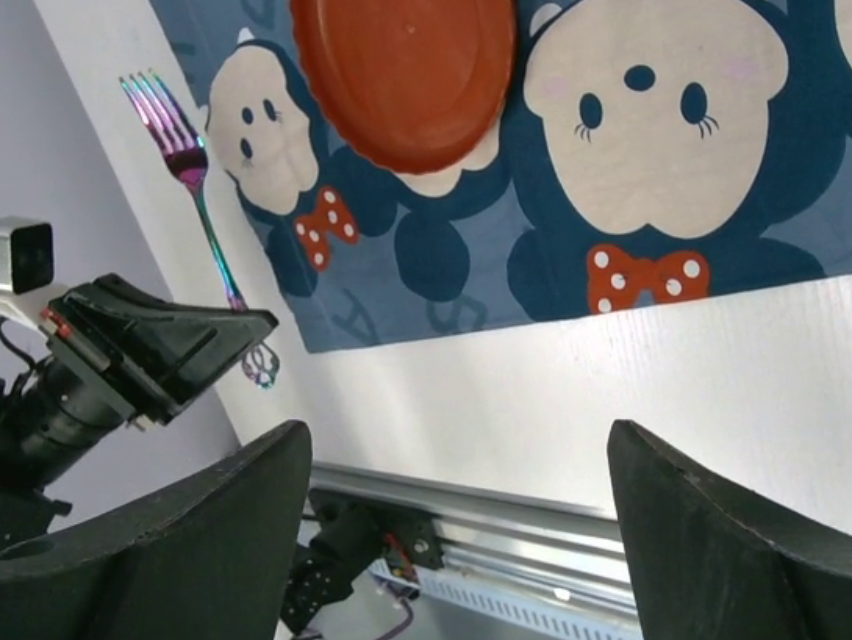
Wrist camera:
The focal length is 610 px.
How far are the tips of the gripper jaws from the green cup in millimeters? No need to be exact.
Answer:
Not visible
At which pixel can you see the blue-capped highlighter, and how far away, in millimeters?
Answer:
Not in the image
